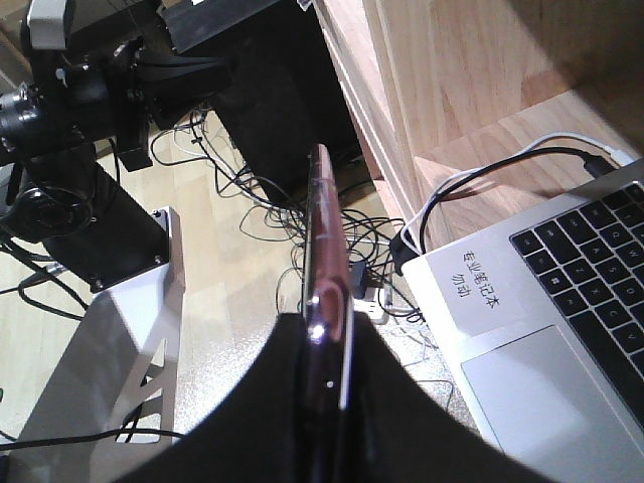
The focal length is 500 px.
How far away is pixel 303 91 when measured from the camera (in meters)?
1.34

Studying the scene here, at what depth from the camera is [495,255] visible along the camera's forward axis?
0.40 m

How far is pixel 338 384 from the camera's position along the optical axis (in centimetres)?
8.6

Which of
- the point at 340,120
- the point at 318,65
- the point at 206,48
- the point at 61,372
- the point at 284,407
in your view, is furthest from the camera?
the point at 340,120

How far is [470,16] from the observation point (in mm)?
398

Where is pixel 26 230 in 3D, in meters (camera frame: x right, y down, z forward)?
(-0.258, 0.005, 0.436)

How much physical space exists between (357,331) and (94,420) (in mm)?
416

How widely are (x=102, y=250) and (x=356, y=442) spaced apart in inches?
18.67

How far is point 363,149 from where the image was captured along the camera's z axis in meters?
1.28

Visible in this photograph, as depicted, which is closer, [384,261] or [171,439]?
[171,439]

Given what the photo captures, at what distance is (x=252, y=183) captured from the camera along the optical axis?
1.69 metres

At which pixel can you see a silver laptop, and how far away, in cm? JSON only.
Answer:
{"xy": [564, 302], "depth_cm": 36.0}

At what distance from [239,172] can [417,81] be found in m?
1.31

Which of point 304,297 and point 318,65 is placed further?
point 318,65

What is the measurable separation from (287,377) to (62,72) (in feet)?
1.24

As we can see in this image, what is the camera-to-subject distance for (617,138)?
440 mm

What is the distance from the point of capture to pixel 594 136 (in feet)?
1.47

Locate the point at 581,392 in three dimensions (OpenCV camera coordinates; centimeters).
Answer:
(16.7, 10.8, 32.4)

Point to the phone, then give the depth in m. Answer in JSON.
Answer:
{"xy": [324, 221], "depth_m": 0.123}
